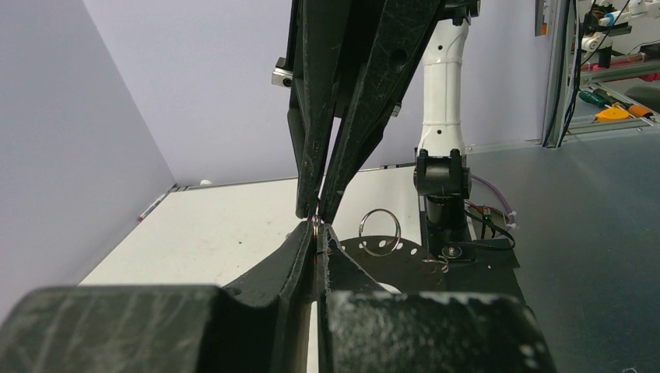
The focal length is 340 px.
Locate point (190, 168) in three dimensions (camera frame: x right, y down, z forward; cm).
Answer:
(-42.3, -6.9, 103.1)

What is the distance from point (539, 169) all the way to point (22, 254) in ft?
3.433

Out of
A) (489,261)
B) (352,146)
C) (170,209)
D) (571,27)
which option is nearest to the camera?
(352,146)

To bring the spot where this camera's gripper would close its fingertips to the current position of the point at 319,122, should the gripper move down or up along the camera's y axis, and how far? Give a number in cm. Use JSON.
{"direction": "up", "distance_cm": 4.7}

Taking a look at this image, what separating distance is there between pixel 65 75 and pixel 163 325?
96.0cm

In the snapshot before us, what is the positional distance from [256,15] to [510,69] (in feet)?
1.884

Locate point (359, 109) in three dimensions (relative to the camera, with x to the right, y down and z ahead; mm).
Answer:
(14, -36, 147)

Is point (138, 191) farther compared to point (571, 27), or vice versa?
point (138, 191)

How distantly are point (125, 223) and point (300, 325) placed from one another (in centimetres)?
95.3

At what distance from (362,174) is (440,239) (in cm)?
31.3

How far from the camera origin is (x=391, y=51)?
14.1 cm

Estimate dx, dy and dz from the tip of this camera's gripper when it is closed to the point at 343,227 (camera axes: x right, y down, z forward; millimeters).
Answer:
(36, 56, 521)

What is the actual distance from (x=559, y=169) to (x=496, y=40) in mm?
296

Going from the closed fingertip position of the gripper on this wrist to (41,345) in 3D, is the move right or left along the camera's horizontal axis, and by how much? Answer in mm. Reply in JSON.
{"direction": "left", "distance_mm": 21}

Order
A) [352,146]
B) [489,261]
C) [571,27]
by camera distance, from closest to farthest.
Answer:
[352,146], [489,261], [571,27]

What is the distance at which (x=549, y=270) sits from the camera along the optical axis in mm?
478

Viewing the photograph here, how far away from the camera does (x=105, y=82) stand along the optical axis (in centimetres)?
84.9

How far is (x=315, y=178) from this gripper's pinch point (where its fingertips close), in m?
0.022

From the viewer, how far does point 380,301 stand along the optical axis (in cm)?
3.3

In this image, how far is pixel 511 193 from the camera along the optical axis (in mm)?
644

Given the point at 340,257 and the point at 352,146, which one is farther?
the point at 352,146

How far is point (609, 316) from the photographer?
1.326ft

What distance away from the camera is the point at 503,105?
0.764 m

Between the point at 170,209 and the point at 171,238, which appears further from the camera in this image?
the point at 170,209

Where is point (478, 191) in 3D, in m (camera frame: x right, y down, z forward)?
(0.302, 0.002, 0.675)

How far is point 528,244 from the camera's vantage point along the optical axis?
52.8cm

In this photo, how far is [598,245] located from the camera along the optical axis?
49.7cm
